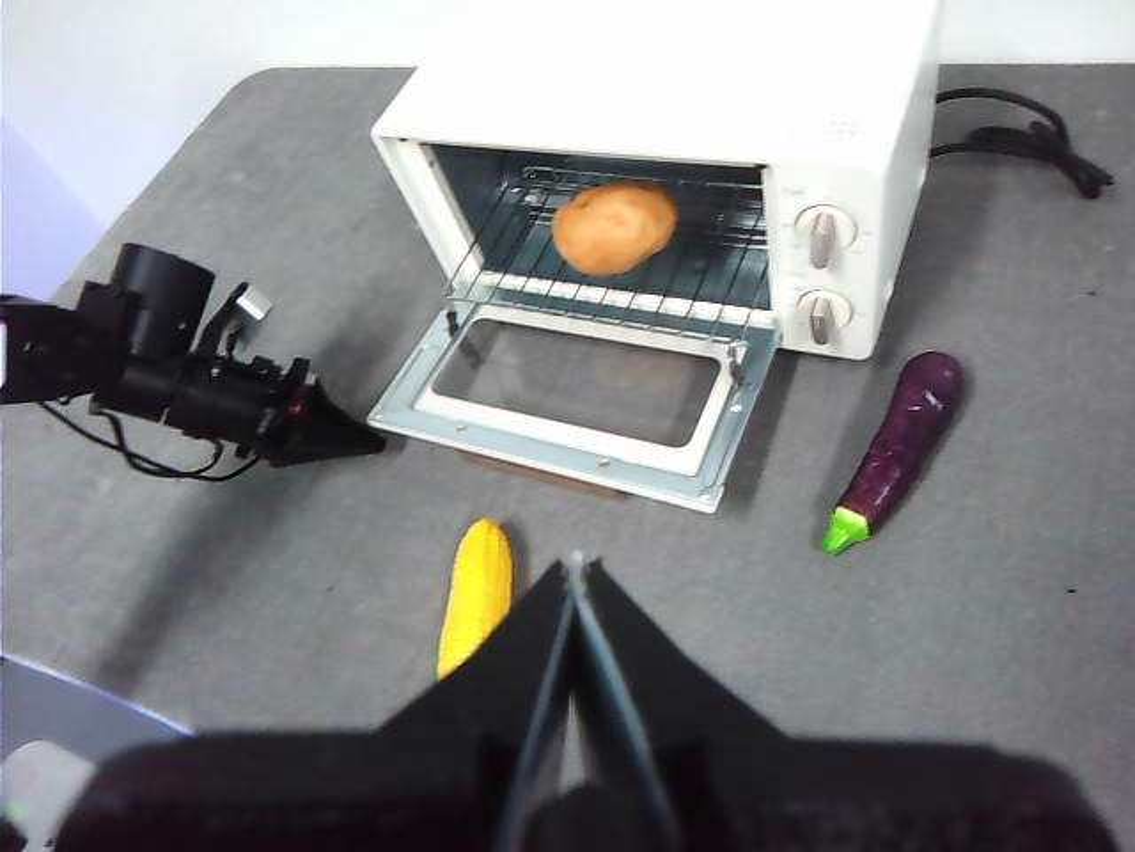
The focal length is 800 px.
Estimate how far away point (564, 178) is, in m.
0.718
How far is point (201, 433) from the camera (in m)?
0.577
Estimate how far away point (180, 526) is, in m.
0.683
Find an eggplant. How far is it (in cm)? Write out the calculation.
Location: (928, 391)
Edges: (852, 544), (946, 353)
Size in pixels = sqrt((946 - 852)**2 + (544 - 353)**2) = 213 px
Real size ~ 15.2 cm
Distance = focal length * real size / size in pixels = 800 * 15.2 / 213 = 57.1 cm
